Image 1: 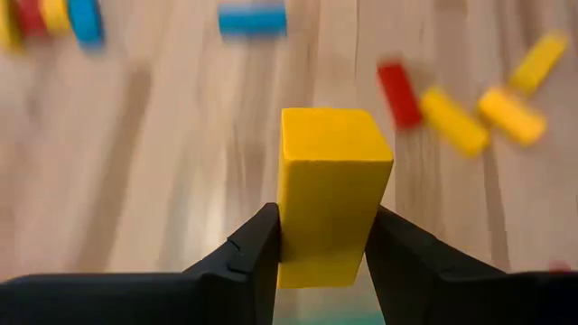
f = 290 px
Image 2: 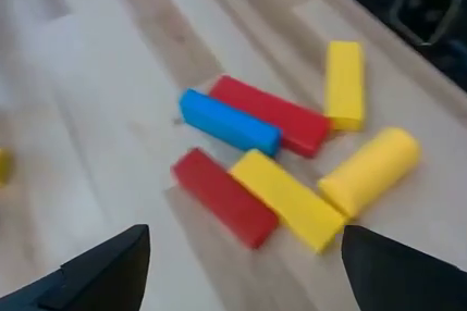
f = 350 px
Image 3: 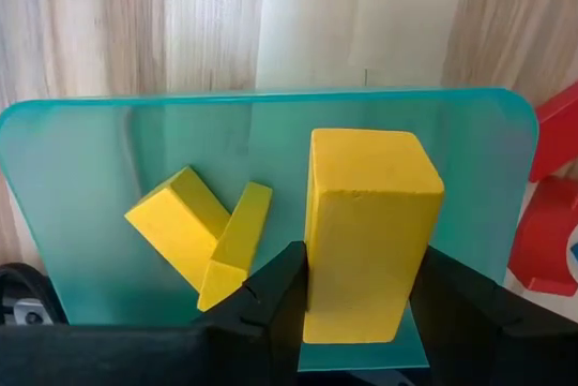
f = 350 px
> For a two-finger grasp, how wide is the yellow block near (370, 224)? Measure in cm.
2.9 centimeters
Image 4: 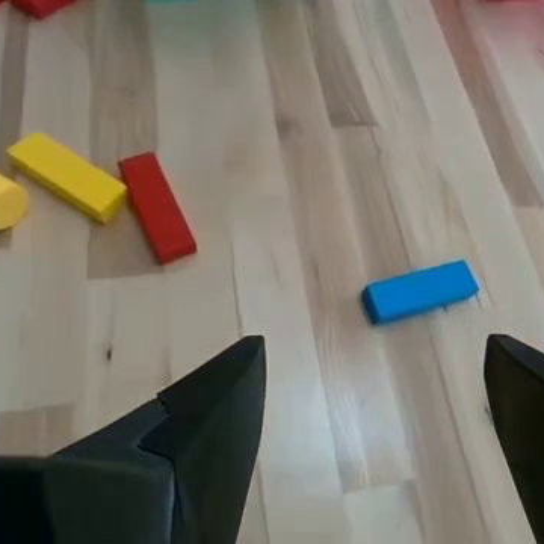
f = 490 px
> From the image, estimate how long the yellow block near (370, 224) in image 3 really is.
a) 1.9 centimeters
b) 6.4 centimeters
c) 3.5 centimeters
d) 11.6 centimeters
b)
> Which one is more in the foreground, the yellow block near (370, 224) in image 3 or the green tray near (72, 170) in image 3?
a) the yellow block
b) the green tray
a)
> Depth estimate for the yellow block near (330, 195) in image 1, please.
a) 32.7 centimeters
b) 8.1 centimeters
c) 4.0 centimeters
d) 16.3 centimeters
b)
